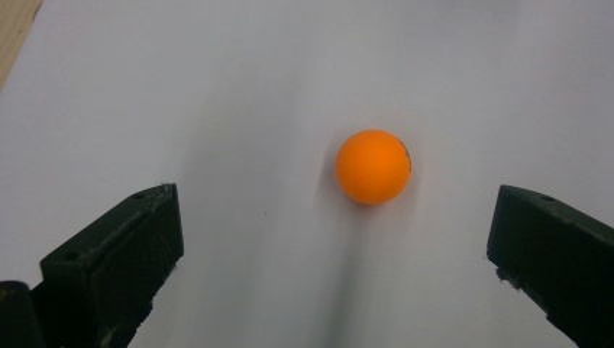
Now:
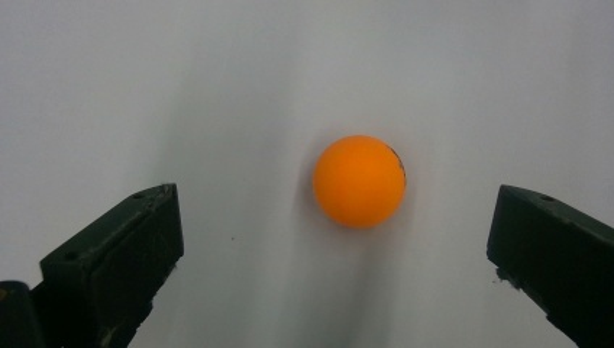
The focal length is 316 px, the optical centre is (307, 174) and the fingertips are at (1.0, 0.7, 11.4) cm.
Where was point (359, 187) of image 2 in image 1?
[372, 171]
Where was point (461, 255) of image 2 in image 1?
[461, 240]
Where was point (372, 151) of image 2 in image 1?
[383, 143]
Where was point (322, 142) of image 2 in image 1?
[341, 139]
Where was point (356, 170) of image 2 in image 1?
[370, 157]
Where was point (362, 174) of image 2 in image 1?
[375, 160]
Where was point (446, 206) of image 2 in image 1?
[449, 195]
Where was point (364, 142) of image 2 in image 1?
[376, 135]
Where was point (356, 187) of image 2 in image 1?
[370, 171]
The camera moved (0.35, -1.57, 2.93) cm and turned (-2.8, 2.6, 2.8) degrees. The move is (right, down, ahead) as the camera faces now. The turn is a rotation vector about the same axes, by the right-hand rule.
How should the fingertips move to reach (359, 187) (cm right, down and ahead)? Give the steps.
In image 1: (372, 171)
Lens distortion: small
Corrected for the turn = (372, 171) rotated by (2.8, -2.6, -2.8) degrees = (357, 153)
Parallax in y = 153 − 187 = -34 px
Pixels from centre = 153 − 174 = -21 px
Depth = (focal length × move down − pixels from centre × move ahead) ÷ parallax = (316 × (-1.57) − (-21) × 2.93) ÷ (-34) = (-496.12 − (-61.53)) ÷ (-34) = -434.59 ÷ (-34) = 12.8 cm
Right of the camera = (x − centre x) × depth ÷ focal length = (359 − 307) × 12.8 ÷ 316 = 2.1 cm
Down from the camera = (y − centre y) × depth ÷ focal length = (187 − 174) × 12.8 ÷ 316 = 0.5 cm
From the fingertips = (right, down, depth) − fingertips = (2.1, 0.5, 12.8) − (1.0, 0.7, 11.4) = (1.1, -0.2, 1.4) cm
Between the fingers? maybe
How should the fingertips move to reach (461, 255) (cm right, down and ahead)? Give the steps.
In image 1: (461, 240)
Lens distortion: small
Corrected for the turn = (461, 240) rotated by (2.8, -2.6, -2.8) degrees = (445, 216)
Parallax in y = 216 − 255 = -39 px
Pixels from centre = 216 − 174 = 42 px
Depth = (focal length × move down − pixels from centre × move ahead) ÷ parallax = (316 × (-1.57) − 42 × 2.93) ÷ (-39) = (-496.12 − 123.06) ÷ (-39) = -619.18 ÷ (-39) = 15.9 cm
Right of the camera = (x − centre x) × depth ÷ focal length = (461 − 307) × 15.9 ÷ 316 = 7.7 cm
Down from the camera = (y − centre y) × depth ÷ focal length = (255 − 174) × 15.9 ÷ 316 = 4.1 cm
From the fingertips = (right, down, depth) − fingertips = (7.7, 4.1, 15.9) − (1.0, 0.7, 11.4) = (6.7, 3.4, 4.5) cm
Between the fingers? no
